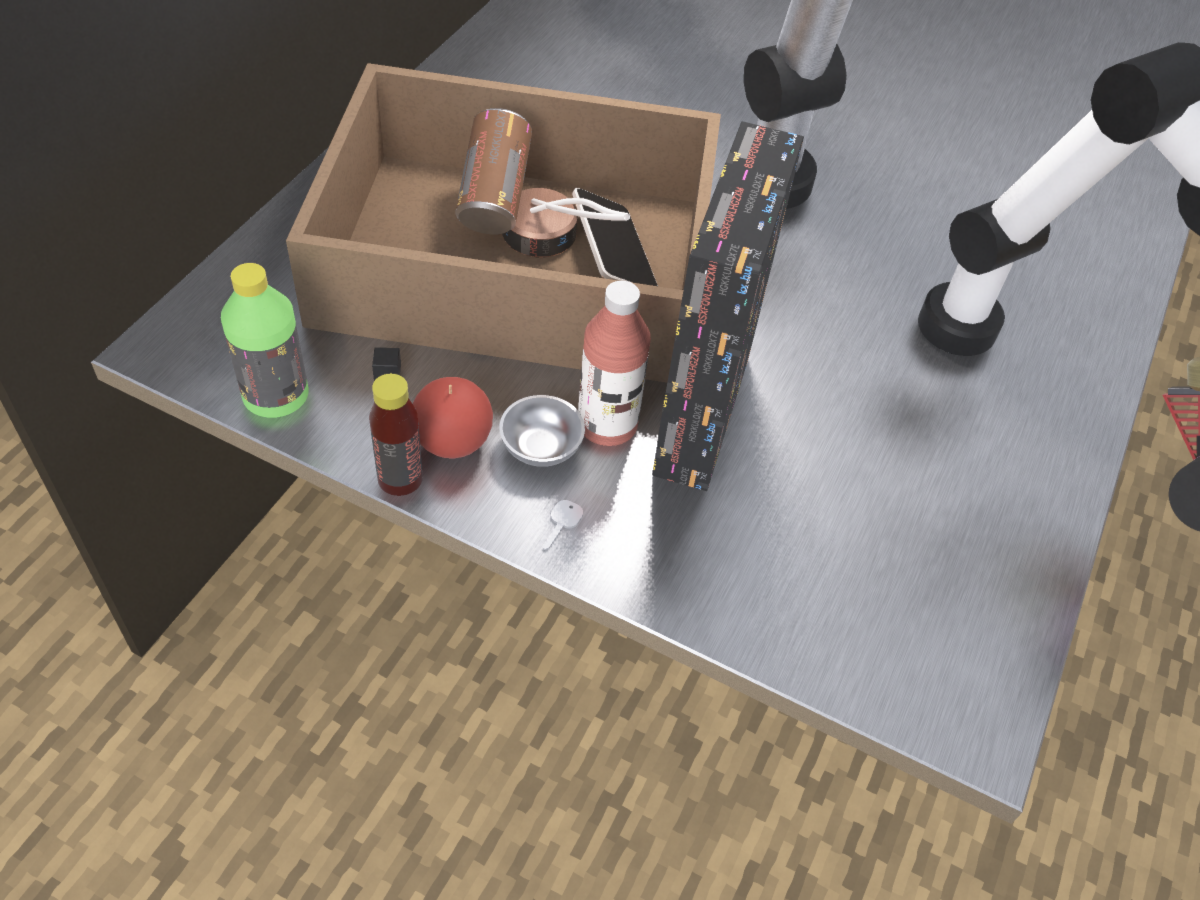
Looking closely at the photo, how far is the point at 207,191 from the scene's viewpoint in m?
1.48

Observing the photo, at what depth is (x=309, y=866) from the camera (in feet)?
5.31

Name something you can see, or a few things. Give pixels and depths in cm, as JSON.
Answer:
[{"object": "key", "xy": [564, 518], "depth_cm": 108.4}]

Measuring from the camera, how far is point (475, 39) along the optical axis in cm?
155.5

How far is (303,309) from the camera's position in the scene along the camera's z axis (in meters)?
1.19

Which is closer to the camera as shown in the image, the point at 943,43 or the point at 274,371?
the point at 274,371

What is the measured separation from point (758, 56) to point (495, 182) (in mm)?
321

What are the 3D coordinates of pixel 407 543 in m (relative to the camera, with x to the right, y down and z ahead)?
(-0.324, 0.157, 1.955)

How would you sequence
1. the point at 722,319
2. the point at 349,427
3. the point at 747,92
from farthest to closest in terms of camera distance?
the point at 747,92 > the point at 349,427 > the point at 722,319

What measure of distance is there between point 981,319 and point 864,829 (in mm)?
840

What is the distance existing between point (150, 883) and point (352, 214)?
0.97m

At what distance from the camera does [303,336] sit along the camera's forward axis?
120.6cm

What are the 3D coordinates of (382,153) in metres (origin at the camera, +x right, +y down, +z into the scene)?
(-0.258, -0.352, 1.378)

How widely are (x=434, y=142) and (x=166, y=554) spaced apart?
2.573 ft

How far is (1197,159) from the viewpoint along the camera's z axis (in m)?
0.96

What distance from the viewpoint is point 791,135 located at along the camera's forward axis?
39.48 inches

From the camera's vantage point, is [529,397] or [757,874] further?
[757,874]

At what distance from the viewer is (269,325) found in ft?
3.45
